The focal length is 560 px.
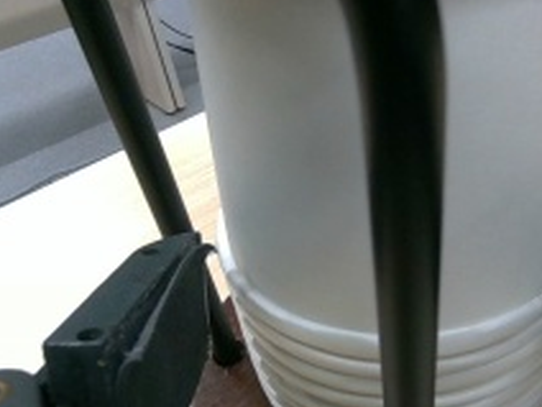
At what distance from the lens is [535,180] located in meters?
0.063

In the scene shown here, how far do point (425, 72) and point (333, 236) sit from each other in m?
0.036

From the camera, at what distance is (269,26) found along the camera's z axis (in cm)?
5.7

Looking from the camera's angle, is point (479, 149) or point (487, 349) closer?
point (479, 149)

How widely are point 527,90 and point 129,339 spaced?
0.184 feet

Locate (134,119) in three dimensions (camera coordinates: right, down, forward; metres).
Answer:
(-0.023, -0.015, 0.102)

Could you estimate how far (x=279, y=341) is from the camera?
86 millimetres

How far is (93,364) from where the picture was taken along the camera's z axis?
0.067 metres

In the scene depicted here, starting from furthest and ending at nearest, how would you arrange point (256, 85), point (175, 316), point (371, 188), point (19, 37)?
1. point (19, 37)
2. point (175, 316)
3. point (256, 85)
4. point (371, 188)

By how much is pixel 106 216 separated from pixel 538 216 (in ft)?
0.609

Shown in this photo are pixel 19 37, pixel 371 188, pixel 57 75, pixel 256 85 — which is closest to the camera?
pixel 371 188

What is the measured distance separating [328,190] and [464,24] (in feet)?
0.077

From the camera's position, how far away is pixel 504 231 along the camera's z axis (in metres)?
0.065

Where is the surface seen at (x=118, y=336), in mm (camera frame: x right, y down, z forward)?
(-18, 16, 71)

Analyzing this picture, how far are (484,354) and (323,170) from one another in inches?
1.85

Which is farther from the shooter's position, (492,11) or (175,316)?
(175,316)

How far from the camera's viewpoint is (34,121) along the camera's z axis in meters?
1.836

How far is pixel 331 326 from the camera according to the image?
3.24 inches

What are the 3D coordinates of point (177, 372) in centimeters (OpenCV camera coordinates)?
(-1.4, 2.6, 8.6)

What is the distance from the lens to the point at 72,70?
7.003 feet

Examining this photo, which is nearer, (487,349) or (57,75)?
(487,349)

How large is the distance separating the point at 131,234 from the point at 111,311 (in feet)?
0.468

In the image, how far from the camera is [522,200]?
0.064 meters
